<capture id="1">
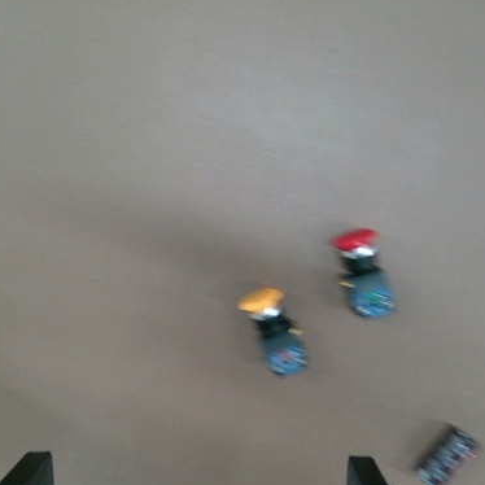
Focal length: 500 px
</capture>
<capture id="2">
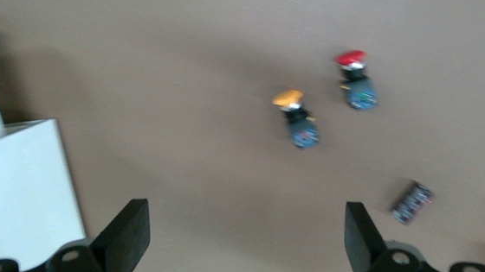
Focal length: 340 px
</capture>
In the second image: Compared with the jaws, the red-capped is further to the right in the image.
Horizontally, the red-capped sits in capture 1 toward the right.
